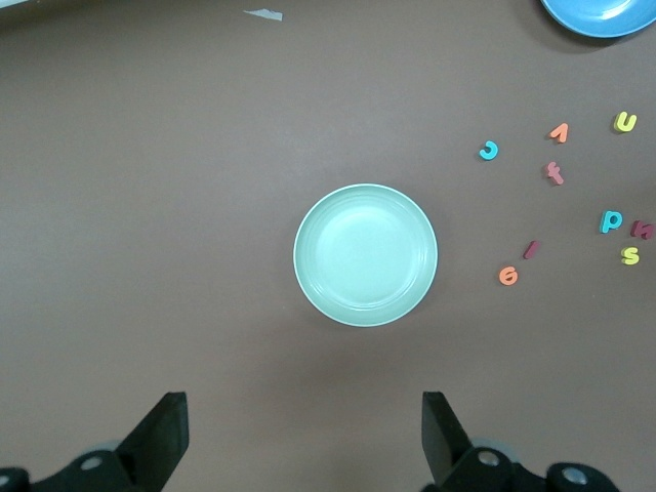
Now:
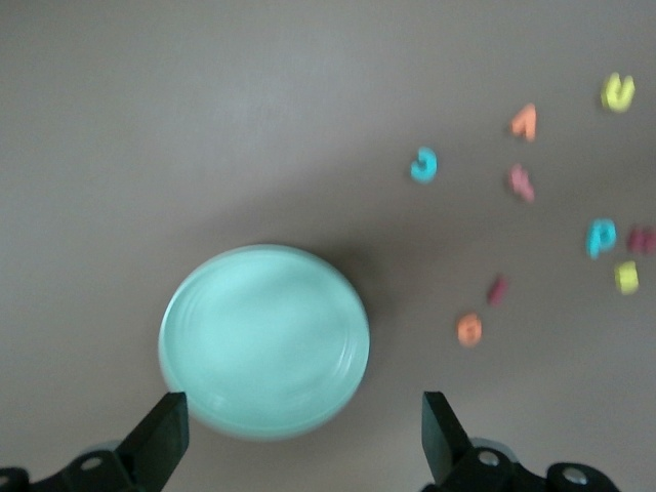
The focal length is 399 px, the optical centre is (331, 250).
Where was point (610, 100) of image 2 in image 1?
[619, 128]
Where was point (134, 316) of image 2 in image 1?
[278, 224]
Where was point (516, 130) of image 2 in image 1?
[553, 139]
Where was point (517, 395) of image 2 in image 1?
[540, 339]
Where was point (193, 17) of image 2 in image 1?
[359, 44]
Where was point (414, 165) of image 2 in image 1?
[482, 152]
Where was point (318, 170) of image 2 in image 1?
[418, 145]
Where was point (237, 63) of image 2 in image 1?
[380, 73]
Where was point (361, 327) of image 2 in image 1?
[432, 254]
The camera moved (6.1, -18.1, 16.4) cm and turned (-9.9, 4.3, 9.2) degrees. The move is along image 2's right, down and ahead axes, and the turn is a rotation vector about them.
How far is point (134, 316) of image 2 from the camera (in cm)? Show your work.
Same point in image 1: (278, 224)
Lens distortion: small
With the camera's turn undone = (278, 224) rotated by (9.9, -4.3, -9.2) degrees = (236, 164)
Parallax in y = 164 − 316 = -152 px
Pixels from centre = 164 − 250 = -86 px
Depth = (focal length × move down − pixels from centre × move ahead) / parallax = (399 × (-18.1) − (-86) × 16.4) / (-152) = (-7221.9 − (-1410.4)) / (-152) = -5811.5 / (-152) = 38.2 cm
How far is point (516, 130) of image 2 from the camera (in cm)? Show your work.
Same point in image 1: (553, 139)
Lens distortion: small
With the camera's turn undone = (553, 139) rotated by (9.9, -4.3, -9.2) degrees = (503, 32)
Parallax in y = 32 − 130 = -98 px
Pixels from centre = 32 − 250 = -218 px
Depth = (focal length × move down − pixels from centre × move ahead) / parallax = (399 × (-18.1) − (-218) × 16.4) / (-98) = (-7221.9 − (-3575.2)) / (-98) = -3646.7 / (-98) = 37.2 cm
